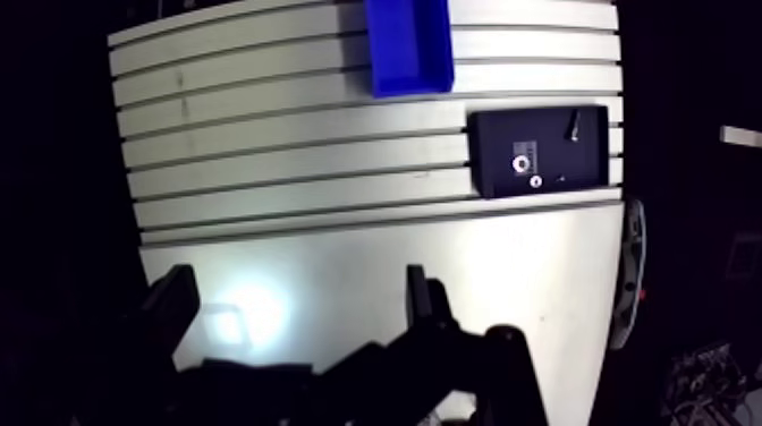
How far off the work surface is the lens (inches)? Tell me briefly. The camera is 24.2 inches above the work surface.
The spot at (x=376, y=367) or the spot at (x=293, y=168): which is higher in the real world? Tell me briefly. Of the spot at (x=376, y=367) and the spot at (x=293, y=168), the spot at (x=376, y=367) is higher.
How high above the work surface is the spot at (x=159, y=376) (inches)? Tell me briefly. The spot at (x=159, y=376) is 21.0 inches above the work surface.
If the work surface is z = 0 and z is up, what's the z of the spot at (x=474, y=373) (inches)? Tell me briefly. Measured up from the work surface, the spot at (x=474, y=373) is at 20.1 inches.
